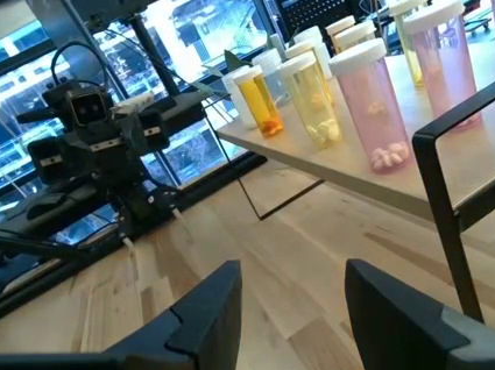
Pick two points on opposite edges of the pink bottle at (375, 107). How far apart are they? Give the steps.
Actual span ≈ 2.3 cm
Edge pixels: (352, 117), (395, 99)
Span in pixels = √((395 − 352)² + (117 − 99)²) = 47 px
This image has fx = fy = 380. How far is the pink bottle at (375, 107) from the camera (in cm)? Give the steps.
Depth = focal length × actual span ÷ span in pixels = 380 × 2.3 ÷ 47 = 18.6 cm
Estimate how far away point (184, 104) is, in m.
1.088
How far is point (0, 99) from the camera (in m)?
3.115
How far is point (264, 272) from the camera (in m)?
0.436
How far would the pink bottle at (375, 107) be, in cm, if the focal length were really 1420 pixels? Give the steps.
Depth = focal length × actual span ÷ span in pixels = 1420 × 2.3 ÷ 47 = 69.5 cm
